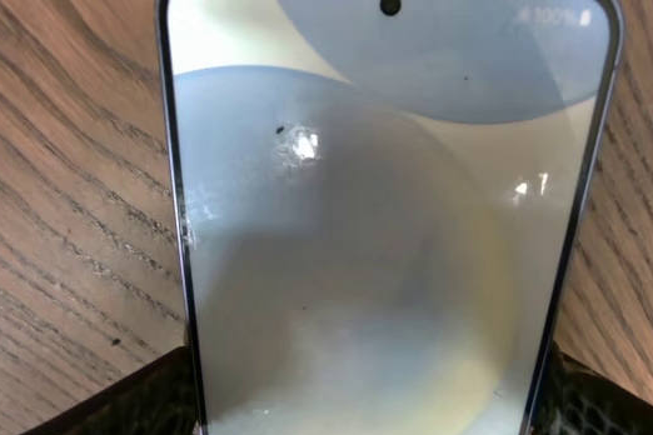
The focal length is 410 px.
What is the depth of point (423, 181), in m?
0.077
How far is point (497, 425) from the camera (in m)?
0.092
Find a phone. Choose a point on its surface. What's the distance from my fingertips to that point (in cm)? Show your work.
Where the fingertips would meet: at (369, 369), depth ≈ 9.5 cm
Phone: at (385, 123), depth ≈ 7.4 cm
Forward = object depth − fingertip depth = 7.4 − 9.5 = -2.1 cm
Right of the fingertips ≈ 0.3 cm
Down from the fingertips ≈ -5.2 cm
Total distance = √(forward² + right² + down²) = √((-2.1)² + 0.3² + (-5.2)²) = 5.6 cm
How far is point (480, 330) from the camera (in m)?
0.086
